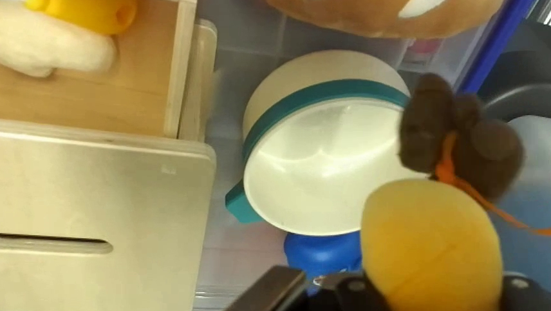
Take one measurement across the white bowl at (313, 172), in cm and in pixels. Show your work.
Physical size: about 13.1 cm
Opposite edges: (315, 235), (355, 52)
Size in pixels = sqrt((355 - 315)^2 + (235 - 52)^2) = 187 px
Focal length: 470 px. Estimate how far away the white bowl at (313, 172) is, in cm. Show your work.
Distance from the camera = focal length * physical size / size in pixels = 470 * 13.1 / 187 = 32.9 cm
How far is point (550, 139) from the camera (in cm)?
40.4
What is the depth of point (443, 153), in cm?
18.9
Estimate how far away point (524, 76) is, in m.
0.418
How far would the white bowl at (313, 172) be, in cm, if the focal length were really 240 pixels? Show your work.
Distance from the camera = focal length * physical size / size in pixels = 240 * 13.1 / 187 = 16.8 cm
